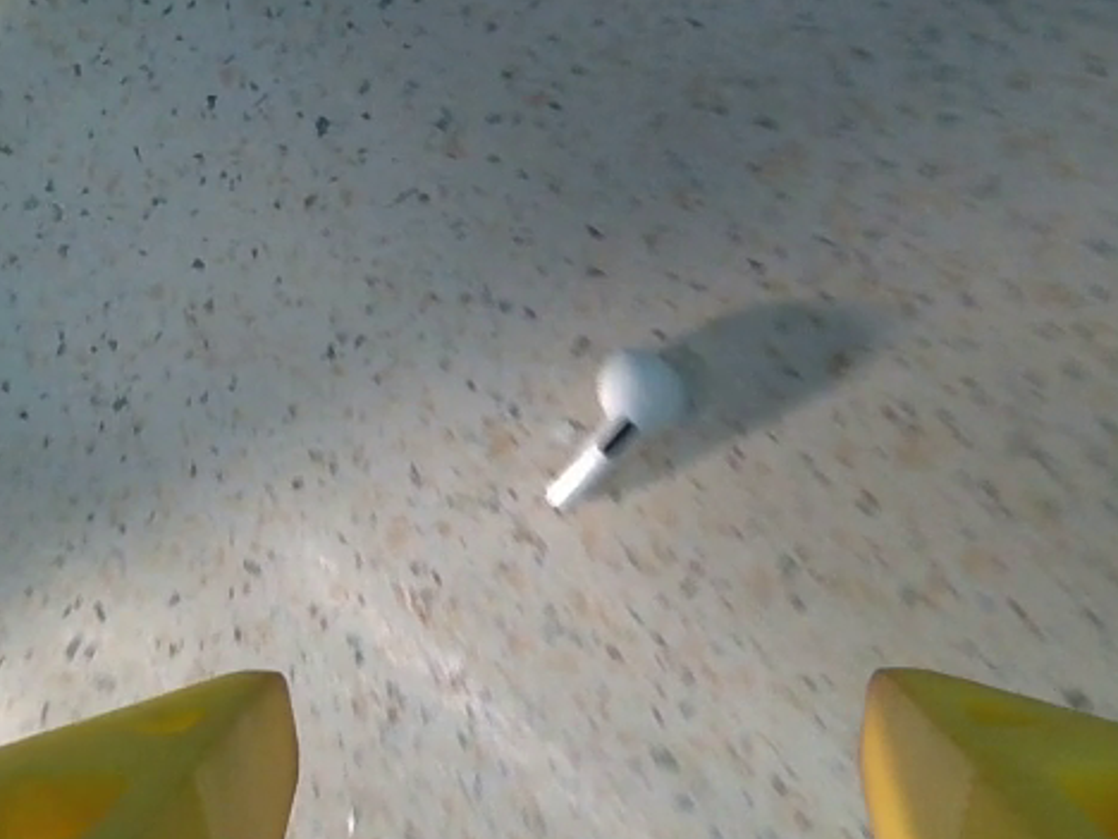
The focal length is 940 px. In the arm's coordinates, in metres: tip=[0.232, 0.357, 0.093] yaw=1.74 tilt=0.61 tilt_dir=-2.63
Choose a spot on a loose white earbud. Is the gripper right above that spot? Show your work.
Loose white earbud: at (619, 417)
Going straight down, the gripper lands at: (676, 610)
Gap right in the picture ≈ -0.007 m
Gap up in the picture ≈ 0.035 m
Picture right, in the arm's axes = (cos(yaw), sin(yaw)) = (cos(1.74), sin(1.74)) = (-0.168, 0.986)
Picture up, in the arm's axes = (-sin(yaw), cos(yaw)) = (-0.986, -0.168)
Move = gap right · picture right + gap up · picture up = -0.007 · (-0.168, 0.986) + 0.035 · (-0.986, -0.168) = (-0.033, -0.013) m
New position = tip + move = (0.232, 0.357) + (-0.033, -0.013) = (0.199, 0.344) m
Distance to move = √((-0.033)² + (-0.013)²) = 0.035 m
Lined up (within 0.02 m)? 0.035 ≥ 0.02, so no
